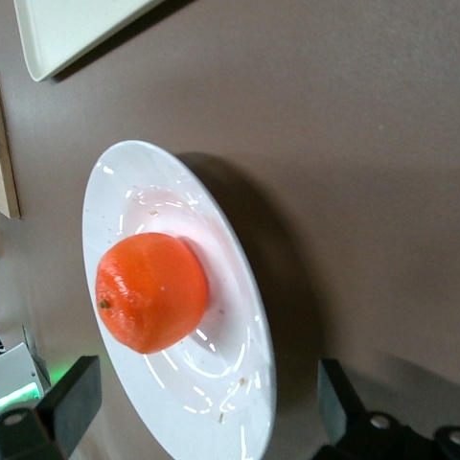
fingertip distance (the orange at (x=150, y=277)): 7.2 cm
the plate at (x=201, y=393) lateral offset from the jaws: 1.4 cm to the left
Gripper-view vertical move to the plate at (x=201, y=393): Down
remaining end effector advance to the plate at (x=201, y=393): 9.8 cm
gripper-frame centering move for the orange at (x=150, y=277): 3.9 cm to the left, 2.7 cm up
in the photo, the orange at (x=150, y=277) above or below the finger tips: Above
